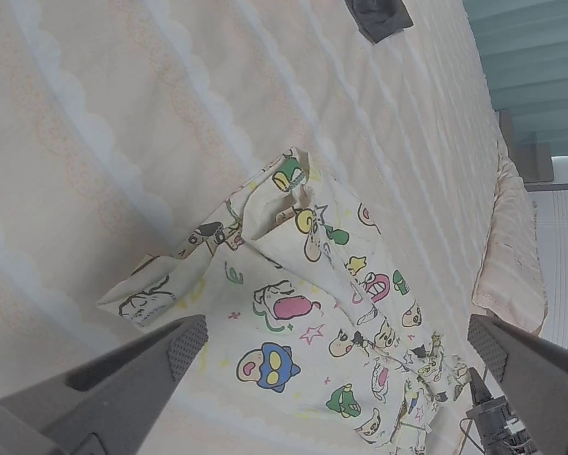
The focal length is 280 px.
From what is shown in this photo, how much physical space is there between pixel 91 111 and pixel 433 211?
0.478 m

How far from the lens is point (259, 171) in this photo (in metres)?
0.214

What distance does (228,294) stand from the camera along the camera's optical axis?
0.180 m

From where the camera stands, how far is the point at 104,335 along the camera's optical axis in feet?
0.490

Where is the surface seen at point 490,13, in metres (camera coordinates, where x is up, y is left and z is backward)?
(1.007, -0.957, -0.848)

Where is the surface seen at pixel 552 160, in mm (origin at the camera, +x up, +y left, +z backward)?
(355, -1596, -1158)

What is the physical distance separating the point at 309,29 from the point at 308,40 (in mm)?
14

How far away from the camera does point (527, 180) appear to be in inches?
45.42

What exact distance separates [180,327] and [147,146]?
118 millimetres

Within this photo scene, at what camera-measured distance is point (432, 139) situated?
0.434m

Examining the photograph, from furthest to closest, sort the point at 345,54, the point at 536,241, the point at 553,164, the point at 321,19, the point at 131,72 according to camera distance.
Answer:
the point at 553,164 → the point at 536,241 → the point at 345,54 → the point at 321,19 → the point at 131,72

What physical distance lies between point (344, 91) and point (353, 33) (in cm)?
8.9

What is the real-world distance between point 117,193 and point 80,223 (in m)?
0.026

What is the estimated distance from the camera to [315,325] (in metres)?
0.232

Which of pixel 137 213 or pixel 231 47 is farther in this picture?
pixel 231 47

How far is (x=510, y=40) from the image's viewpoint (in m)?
0.880

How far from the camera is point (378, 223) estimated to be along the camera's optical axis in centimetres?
32.3

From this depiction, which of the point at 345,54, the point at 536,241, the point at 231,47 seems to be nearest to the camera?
the point at 231,47

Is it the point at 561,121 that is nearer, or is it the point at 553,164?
the point at 561,121

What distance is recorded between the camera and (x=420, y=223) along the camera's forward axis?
1.324 ft

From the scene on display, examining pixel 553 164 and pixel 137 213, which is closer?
pixel 137 213

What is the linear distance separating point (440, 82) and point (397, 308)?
1.521ft

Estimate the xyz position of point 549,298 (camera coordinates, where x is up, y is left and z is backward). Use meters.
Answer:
(-0.323, -1.005, -0.781)
